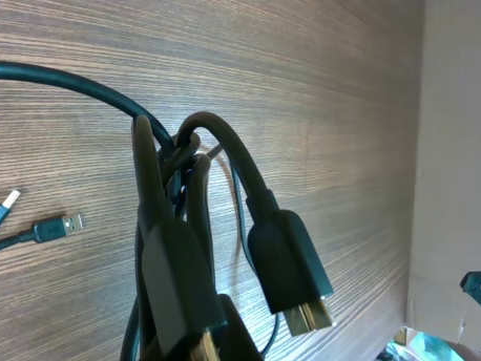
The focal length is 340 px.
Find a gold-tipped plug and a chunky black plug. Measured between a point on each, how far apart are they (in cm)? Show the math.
Gold-tipped plug: at (309, 316), depth ~ 7.9 cm
Chunky black plug: at (288, 267), depth ~ 8.2 cm
Difference in the image plane ~ 1.2 cm
Depth difference = 8.2 - 7.9 = 0.3 cm
Distance = sqrt(difference in the image plane**2 + depth difference**2) = sqrt(1.2**2 + 0.3**2) = 1.2 cm
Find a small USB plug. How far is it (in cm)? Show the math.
Position in the image: (53, 229)
Edges: (33, 233), (81, 221)
Size in pixels = sqrt((81 - 33)**2 + (233 - 221)**2) = 49 px
True size ~ 3.5 cm
Depth = focal length * true size / size in pixels = 340 * 3.5 / 49 = 24.3 cm
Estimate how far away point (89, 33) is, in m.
0.24
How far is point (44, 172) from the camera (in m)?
0.23
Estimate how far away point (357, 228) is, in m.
0.59
